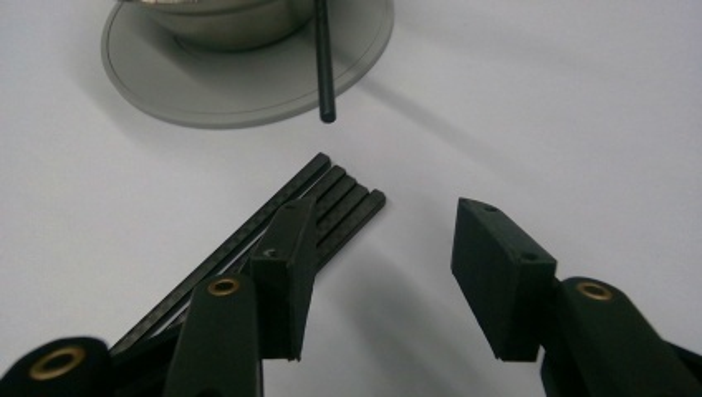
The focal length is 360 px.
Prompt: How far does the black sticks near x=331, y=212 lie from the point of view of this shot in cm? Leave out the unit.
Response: 13.9

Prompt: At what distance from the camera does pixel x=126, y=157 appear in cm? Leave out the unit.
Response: 16.1

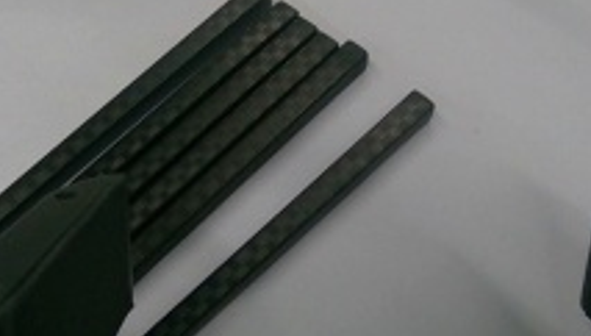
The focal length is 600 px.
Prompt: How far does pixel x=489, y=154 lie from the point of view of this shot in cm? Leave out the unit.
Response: 12.9

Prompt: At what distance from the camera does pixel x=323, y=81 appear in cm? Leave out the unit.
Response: 13.2

